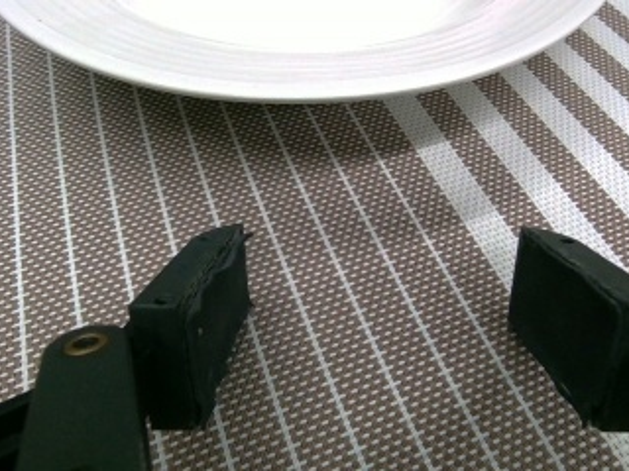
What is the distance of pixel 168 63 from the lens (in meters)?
0.10

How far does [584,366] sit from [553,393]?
31mm

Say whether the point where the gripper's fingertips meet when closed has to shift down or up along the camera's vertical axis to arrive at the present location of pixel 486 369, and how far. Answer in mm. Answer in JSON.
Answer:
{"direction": "down", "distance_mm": 24}

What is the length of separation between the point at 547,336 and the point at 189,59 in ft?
0.34

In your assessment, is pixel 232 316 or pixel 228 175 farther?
pixel 228 175

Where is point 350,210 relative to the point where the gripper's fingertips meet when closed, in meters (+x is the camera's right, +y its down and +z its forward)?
(-0.008, -0.014, 0.008)

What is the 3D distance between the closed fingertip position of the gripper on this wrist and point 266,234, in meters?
0.03

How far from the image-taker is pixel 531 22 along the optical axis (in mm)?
112

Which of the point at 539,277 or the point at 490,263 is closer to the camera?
the point at 539,277

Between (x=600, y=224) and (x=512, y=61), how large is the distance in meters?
0.05

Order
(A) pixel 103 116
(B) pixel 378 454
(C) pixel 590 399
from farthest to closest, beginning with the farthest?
(A) pixel 103 116 → (B) pixel 378 454 → (C) pixel 590 399

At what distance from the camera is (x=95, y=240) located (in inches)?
4.67

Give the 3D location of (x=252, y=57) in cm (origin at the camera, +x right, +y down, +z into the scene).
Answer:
(-1.6, -4.7, 11.4)

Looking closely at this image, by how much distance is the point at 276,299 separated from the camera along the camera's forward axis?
0.11 metres

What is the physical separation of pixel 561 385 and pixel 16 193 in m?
0.15

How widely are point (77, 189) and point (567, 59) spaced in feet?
0.56

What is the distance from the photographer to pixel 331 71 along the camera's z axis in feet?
0.35

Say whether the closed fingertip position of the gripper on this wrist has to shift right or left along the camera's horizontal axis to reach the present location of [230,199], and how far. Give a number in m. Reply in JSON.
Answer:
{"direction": "left", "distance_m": 0.042}

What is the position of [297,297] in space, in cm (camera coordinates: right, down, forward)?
(-0.4, 1.6, 10.8)

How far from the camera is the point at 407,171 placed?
0.13 m

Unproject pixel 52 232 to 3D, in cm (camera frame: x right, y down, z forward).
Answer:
(-7.1, -0.1, 12.1)

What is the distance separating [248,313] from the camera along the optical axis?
0.348ft

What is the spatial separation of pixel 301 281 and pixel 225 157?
4.8 cm

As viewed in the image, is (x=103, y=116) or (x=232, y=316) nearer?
(x=232, y=316)

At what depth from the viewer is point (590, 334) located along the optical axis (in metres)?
0.07

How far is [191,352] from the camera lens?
0.07 metres

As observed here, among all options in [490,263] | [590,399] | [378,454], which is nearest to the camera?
[590,399]
